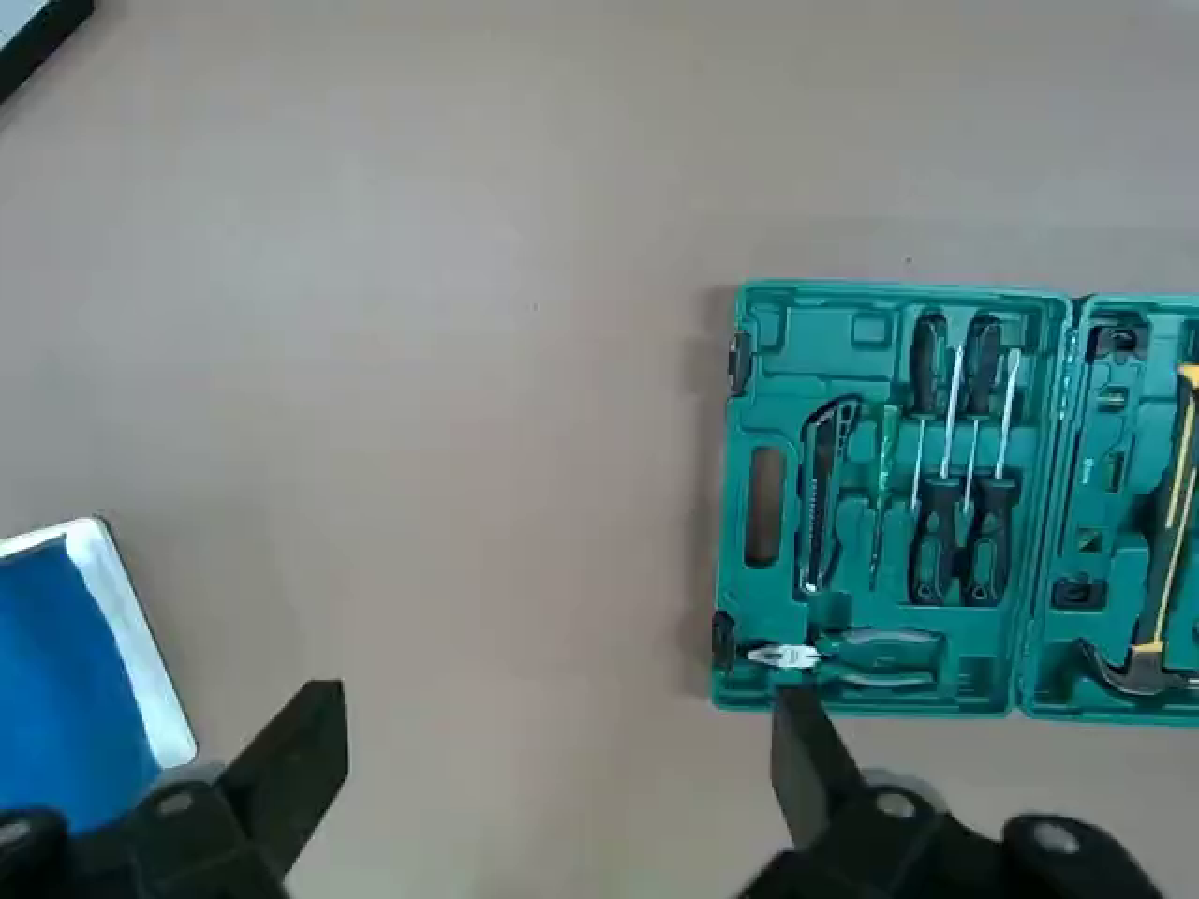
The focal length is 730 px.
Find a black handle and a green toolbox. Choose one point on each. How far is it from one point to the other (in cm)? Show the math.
Black handle: pixel (933, 547), depth ≈ 58.9 cm
Green toolbox: pixel (963, 463), depth ≈ 57.7 cm
Difference in the image plane ≈ 7.1 cm
Depth difference = 58.9 − 57.7 = 1.2 cm
Distance = √(difference in the image plane² + depth difference²) = √(7.1² + 1.2²) = 7.2 cm
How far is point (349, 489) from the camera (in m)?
0.612
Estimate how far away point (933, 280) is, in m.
0.572
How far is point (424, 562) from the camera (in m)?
0.623
